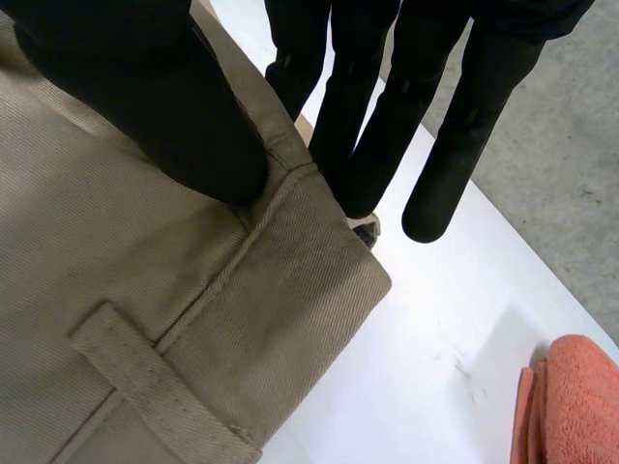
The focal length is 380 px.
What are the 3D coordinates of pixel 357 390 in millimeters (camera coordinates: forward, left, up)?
(235, -32, -100)

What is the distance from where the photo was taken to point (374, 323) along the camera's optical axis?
0.27 meters

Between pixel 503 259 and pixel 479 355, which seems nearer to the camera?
pixel 479 355

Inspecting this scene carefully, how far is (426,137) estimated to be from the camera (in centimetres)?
59.6

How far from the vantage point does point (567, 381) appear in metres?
0.29

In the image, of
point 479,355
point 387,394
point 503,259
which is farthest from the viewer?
point 503,259

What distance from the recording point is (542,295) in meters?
0.49

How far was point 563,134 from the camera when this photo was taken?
1.746ft

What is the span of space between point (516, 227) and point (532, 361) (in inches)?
11.31

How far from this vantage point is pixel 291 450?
196 mm

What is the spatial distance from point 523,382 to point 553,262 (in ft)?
1.07

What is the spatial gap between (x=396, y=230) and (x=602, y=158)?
1.200ft

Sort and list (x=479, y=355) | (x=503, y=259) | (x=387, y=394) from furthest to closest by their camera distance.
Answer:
(x=503, y=259)
(x=479, y=355)
(x=387, y=394)

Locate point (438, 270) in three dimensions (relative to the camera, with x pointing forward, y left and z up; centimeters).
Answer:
(36.5, -12.7, -4.0)

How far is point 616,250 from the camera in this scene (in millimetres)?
531

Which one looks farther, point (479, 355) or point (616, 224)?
point (616, 224)

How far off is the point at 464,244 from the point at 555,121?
0.845 feet

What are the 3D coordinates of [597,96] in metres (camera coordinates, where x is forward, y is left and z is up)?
(0.501, -0.387, 0.176)

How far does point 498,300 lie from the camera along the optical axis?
0.40 metres

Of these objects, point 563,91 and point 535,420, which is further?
point 563,91

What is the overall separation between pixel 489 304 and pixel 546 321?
4.82 inches

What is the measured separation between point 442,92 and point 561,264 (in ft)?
1.06

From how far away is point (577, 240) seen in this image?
0.56 metres
